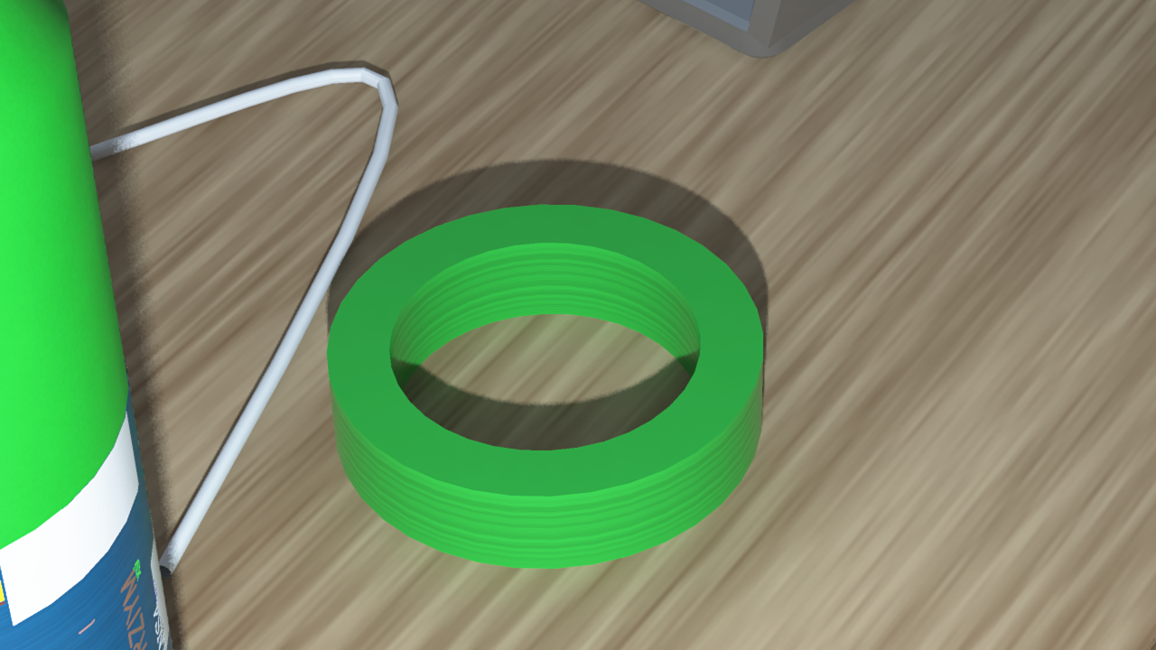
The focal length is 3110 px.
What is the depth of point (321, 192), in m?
0.843
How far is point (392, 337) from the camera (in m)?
0.764
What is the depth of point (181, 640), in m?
0.720
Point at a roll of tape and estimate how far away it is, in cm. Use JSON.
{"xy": [554, 487], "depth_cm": 72.1}
